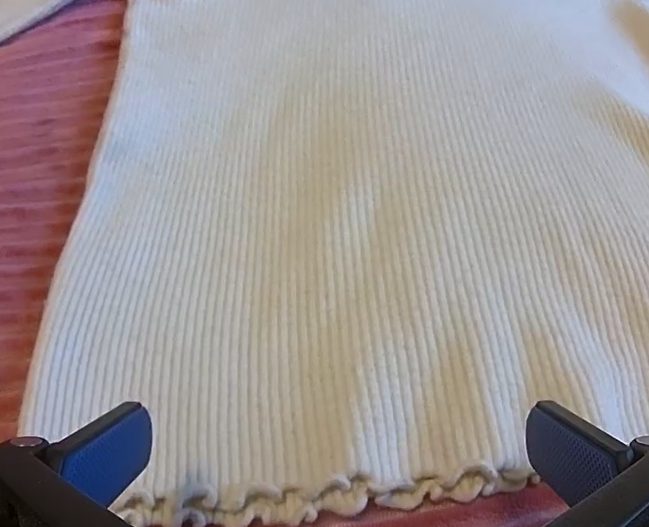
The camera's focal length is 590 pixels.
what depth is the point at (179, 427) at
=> 195 millimeters.
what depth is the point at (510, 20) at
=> 324 millimeters.
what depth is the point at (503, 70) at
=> 297 millimeters.
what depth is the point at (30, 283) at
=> 228 millimeters.
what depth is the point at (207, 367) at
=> 208 millimeters.
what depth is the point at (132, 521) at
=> 177 millimeters.
